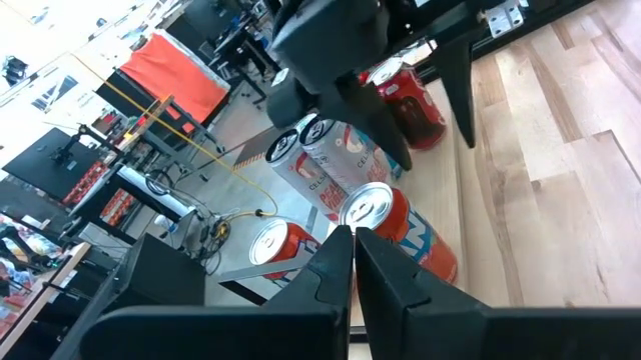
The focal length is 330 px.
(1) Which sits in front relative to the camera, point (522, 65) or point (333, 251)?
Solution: point (333, 251)
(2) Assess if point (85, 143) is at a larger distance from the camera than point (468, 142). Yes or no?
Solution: yes
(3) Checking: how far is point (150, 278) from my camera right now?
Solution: 210 centimeters
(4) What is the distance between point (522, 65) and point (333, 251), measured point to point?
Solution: 57 centimeters
